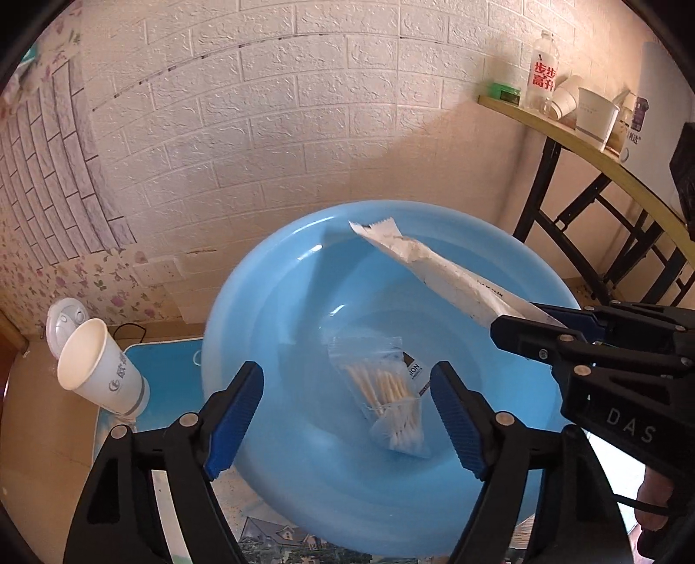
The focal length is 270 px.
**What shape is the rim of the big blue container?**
Round

**Roughly how far is the spot at pixel column 384, row 460 from the spot seen at column 170, row 369 in the actual scene? No need to be exact.**
about 22 cm

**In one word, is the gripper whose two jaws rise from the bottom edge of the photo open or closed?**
Open

**How far is the long white sachet seen at column 435, row 265 away from the light blue basin seen at column 269, row 278? No need to be exact.**
about 11 cm

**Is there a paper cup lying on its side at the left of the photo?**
Yes, there is

**Could you work out the distance between the spot at pixel column 517, row 308 and the spot at pixel column 236, row 346? No need to be exact.**
about 16 cm

